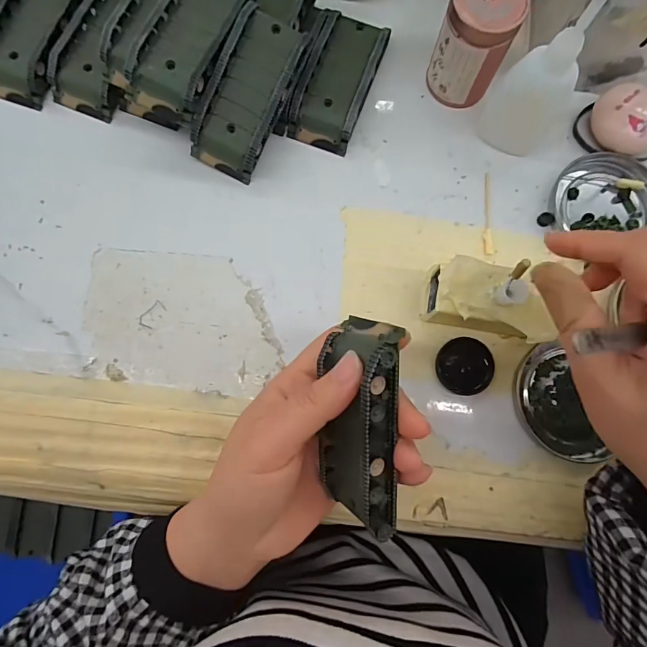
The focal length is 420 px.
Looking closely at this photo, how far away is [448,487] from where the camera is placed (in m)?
0.251

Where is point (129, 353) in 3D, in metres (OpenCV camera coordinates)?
(-0.122, 0.019, 0.268)

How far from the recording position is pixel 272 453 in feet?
0.593

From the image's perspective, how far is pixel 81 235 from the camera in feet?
0.924

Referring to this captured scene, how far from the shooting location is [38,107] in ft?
0.971

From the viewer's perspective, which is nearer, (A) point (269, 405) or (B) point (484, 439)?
(A) point (269, 405)

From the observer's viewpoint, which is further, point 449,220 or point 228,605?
point 449,220

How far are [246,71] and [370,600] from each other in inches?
13.41

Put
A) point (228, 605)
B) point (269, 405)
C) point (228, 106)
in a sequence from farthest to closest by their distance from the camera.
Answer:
point (228, 106), point (228, 605), point (269, 405)

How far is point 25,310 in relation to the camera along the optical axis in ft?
0.892

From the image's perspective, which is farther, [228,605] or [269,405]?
[228,605]

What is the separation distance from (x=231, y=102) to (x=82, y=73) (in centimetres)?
10.9

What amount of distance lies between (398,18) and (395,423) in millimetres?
297

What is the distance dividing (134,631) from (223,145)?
28.3cm

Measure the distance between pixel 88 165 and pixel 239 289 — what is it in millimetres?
138

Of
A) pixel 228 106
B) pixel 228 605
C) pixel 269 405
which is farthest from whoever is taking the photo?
pixel 228 106

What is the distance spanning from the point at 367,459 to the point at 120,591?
153 millimetres

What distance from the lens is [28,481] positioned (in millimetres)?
252

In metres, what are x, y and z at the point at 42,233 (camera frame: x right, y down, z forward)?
(-0.185, -0.059, 0.281)

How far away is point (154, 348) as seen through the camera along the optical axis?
267 millimetres

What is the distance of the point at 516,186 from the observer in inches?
11.26

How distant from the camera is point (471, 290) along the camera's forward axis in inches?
9.34

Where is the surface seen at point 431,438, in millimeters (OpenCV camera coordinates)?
(69, 72, 258)
